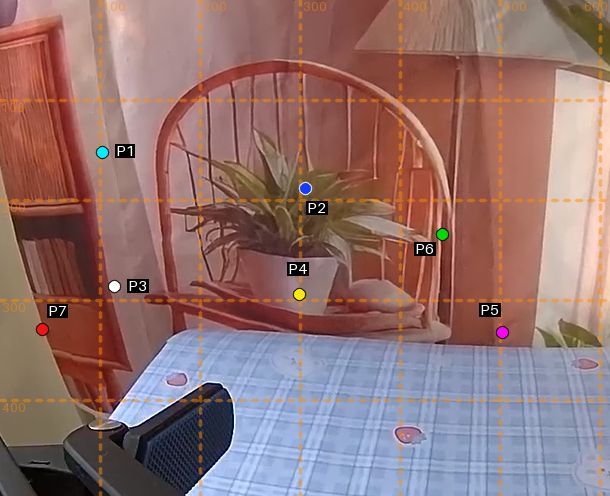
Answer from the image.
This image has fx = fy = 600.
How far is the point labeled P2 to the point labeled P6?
A string stretched from the point labeled P2 to the point labeled P6 would measure 180 millimeters.

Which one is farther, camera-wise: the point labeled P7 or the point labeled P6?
Between the point labeled P7 and the point labeled P6, the greater distance from the camera belongs to the point labeled P7.

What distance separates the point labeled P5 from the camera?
Along the camera's viewing axis, the point labeled P5 is 760 millimeters out.

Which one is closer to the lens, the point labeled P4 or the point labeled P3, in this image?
Checking the point labeled P4 against the point labeled P3, the one with less depth is the point labeled P4.

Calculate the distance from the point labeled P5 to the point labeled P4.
The estimated distance from the point labeled P4 to the point labeled P5 is 278 millimeters.

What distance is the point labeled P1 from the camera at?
The point labeled P1 sits 847 millimeters from the camera.

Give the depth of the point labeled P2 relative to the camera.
The point labeled P2 is at a depth of 753 millimeters.

